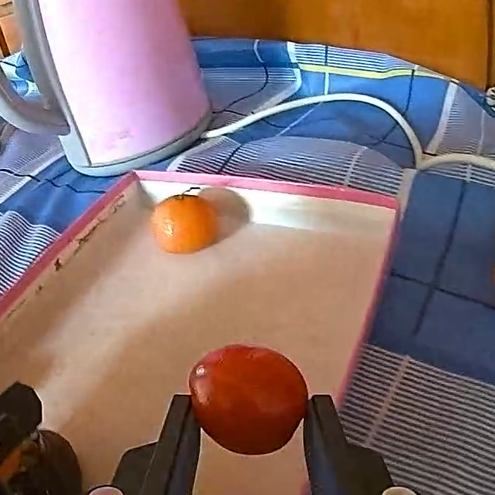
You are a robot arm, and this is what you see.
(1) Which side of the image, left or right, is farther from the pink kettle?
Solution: right
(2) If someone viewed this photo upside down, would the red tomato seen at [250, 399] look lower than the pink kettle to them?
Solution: no
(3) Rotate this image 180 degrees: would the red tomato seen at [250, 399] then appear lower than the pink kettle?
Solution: no
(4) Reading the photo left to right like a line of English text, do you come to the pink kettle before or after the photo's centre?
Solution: before
